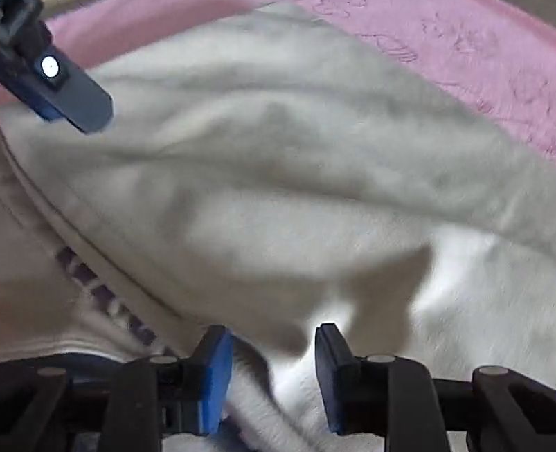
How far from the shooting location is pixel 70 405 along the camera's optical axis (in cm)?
8.1

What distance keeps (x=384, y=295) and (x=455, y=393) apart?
0.10 m

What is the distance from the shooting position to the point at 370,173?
0.24 m

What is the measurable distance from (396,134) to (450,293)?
104 mm

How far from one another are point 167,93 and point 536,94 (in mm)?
267

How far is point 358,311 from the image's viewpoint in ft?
0.61

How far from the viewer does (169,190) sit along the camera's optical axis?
0.21 metres

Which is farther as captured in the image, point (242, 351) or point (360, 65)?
point (360, 65)

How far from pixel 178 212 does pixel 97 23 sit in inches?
8.45

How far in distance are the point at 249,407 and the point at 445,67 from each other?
285 millimetres

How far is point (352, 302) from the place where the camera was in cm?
18.8

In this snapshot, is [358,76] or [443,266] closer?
[443,266]

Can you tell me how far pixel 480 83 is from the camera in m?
0.34

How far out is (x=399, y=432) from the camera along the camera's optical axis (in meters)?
0.07

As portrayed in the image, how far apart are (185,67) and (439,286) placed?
0.17 m

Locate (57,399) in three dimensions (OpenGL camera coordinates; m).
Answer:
(-0.036, -0.029, -0.076)

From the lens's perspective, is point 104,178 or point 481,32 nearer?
point 104,178

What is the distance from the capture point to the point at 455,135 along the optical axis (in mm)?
277

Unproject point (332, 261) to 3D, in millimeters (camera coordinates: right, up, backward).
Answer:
(21, -14, -199)

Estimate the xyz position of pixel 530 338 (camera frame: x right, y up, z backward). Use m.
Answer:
(0.102, -0.046, -0.188)

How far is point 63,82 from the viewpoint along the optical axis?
16.0cm

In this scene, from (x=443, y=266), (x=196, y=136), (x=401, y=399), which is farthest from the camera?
(x=196, y=136)

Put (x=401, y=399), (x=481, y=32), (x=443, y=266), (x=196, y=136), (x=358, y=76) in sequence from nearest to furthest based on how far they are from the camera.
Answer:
(x=401, y=399) → (x=443, y=266) → (x=196, y=136) → (x=358, y=76) → (x=481, y=32)
